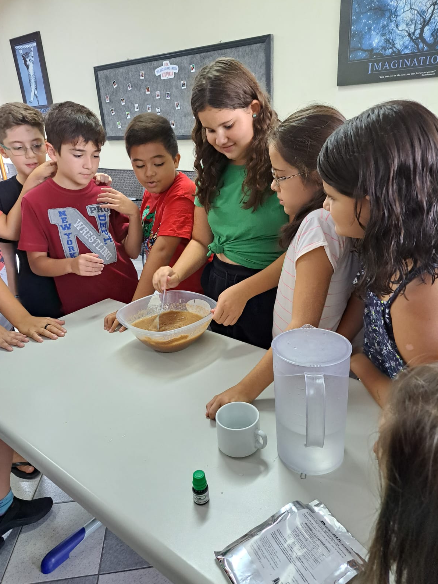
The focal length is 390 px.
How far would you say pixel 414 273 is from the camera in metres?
0.69

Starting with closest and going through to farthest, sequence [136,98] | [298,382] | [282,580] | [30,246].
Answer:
[282,580] < [298,382] < [30,246] < [136,98]

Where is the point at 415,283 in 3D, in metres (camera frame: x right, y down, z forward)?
(0.34, -0.01, 0.68)

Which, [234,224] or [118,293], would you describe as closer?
[234,224]

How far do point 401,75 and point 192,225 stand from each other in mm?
1703

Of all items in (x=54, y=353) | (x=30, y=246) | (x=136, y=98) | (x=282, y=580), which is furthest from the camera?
(x=136, y=98)

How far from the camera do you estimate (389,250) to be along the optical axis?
69cm

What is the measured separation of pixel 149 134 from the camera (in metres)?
1.44

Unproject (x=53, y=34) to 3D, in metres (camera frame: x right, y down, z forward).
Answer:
(-1.70, -2.64, 3.98)

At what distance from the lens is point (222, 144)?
116cm

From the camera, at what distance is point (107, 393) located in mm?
888

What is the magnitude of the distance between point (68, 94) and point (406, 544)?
15.7 feet

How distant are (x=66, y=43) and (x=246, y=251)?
3915mm

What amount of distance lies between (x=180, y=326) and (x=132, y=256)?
25.5 inches

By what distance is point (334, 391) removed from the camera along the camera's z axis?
0.63 meters

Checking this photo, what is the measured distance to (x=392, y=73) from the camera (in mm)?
2263

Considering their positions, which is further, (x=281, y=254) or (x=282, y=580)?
(x=281, y=254)

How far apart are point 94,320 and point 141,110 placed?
3003 millimetres

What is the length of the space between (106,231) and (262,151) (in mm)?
719

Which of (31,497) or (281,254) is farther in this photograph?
(31,497)

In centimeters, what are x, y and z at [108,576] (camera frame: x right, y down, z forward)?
(-35, 89, 122)

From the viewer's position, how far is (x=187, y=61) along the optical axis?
10.3ft

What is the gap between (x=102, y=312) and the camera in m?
1.34
